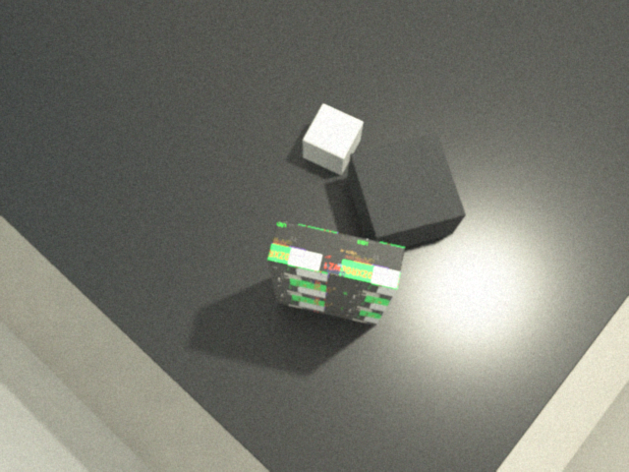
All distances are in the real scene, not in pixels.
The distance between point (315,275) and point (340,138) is 8.5 inches.
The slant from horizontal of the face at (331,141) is 0°.
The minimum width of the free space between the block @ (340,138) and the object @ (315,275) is 4.9 inches.
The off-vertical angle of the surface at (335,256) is 90°.
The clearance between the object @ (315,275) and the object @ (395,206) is 1.5 inches.
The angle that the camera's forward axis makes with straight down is 17°.
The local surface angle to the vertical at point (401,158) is 90°.
